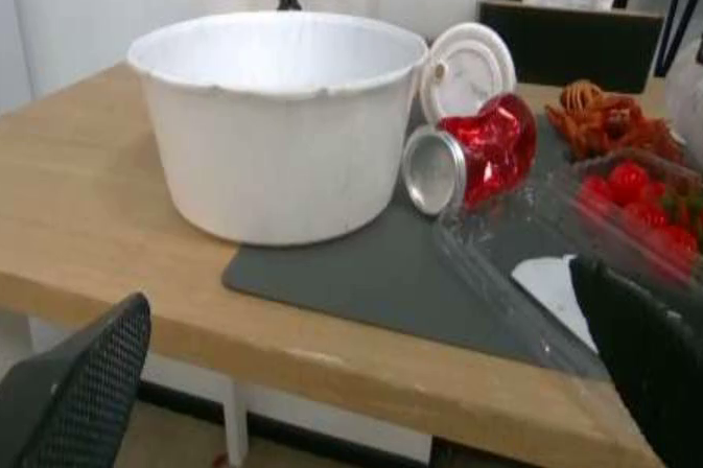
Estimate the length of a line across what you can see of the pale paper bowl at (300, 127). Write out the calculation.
Physical size ≈ 17.8 cm
Opposite edges: (153, 127), (406, 127)
Size in the image = 406 - 153 = 253 px
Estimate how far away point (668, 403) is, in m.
0.089
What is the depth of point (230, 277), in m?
0.332
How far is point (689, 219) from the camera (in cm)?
33.7
